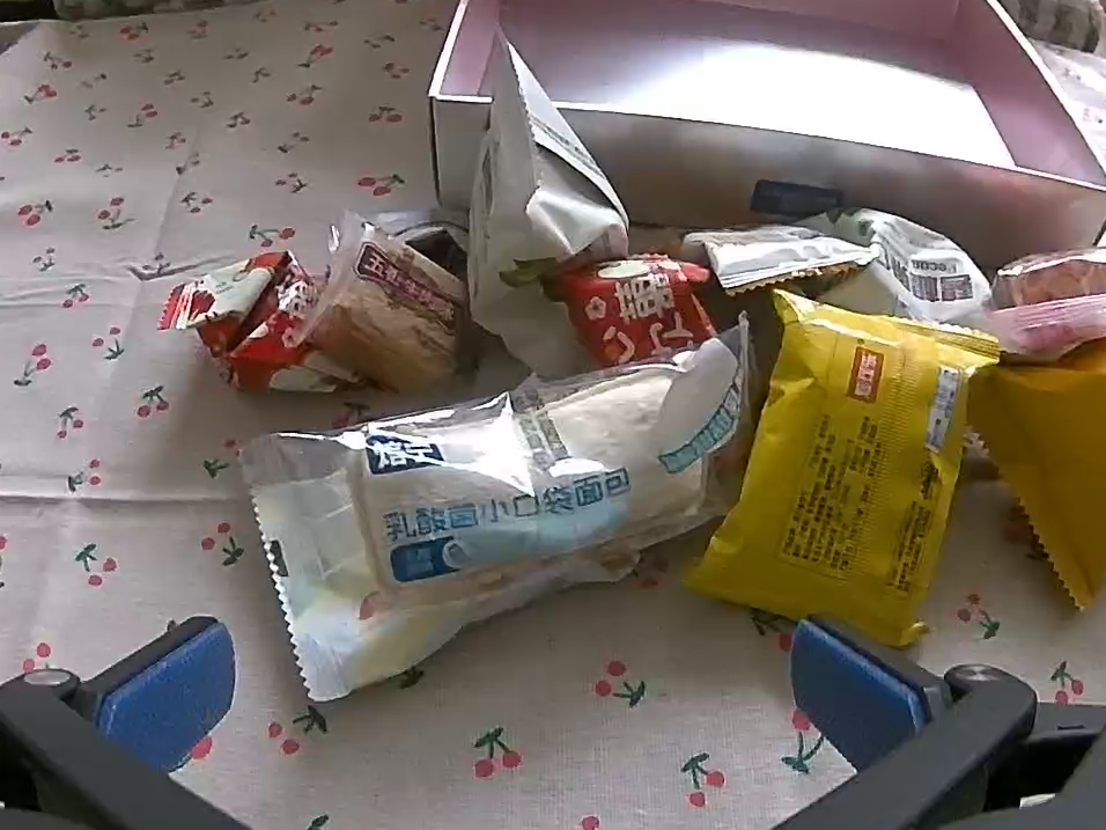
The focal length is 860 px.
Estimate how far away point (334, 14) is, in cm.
39.4
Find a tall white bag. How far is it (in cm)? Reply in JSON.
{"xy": [537, 215], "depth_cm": 19.8}
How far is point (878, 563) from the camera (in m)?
0.189
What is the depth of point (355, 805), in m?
0.182
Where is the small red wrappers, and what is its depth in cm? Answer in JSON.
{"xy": [253, 331], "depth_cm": 22.8}
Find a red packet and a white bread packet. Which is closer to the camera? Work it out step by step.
Red packet: at (635, 314), depth ≈ 21.3 cm
White bread packet: at (508, 493), depth ≈ 19.0 cm
Compare the depths: 19.0 < 21.3
Closer to the camera: white bread packet
